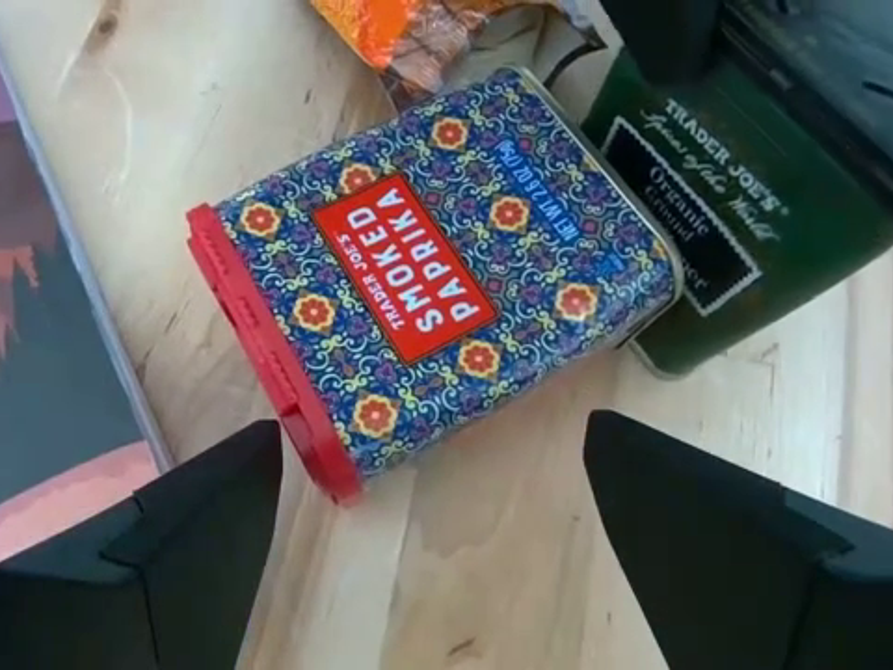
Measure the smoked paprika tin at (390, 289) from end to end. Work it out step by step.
True size ≈ 7.9 cm
Endpoints: (254, 364), (608, 170)
Size in pixels = √((608 - 254)² + (364 - 170)²) = 404 px
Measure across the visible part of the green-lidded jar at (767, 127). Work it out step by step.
True size ≈ 4.4 cm
Endpoints: (713, 36), (852, 270)
Size in pixels = √((852 - 713)² + (270 - 36)²) = 272 px
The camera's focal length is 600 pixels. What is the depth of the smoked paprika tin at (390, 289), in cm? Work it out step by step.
Distance from the camera = focal length × true size / size in pixels = 600 × 7.9 / 404 = 11.7 cm
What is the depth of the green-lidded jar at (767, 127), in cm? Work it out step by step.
Distance from the camera = focal length × true size / size in pixels = 600 × 4.4 / 272 = 9.7 cm
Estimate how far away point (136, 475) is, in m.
0.134
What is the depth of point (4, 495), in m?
0.133
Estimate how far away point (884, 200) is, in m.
0.087
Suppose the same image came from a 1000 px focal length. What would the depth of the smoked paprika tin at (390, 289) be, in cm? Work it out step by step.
Distance from the camera = focal length × true size / size in pixels = 1000 × 7.9 / 404 = 19.6 cm
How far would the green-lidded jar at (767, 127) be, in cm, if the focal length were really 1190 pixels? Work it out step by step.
Distance from the camera = focal length × true size / size in pixels = 1190 × 4.4 / 272 = 19.2 cm
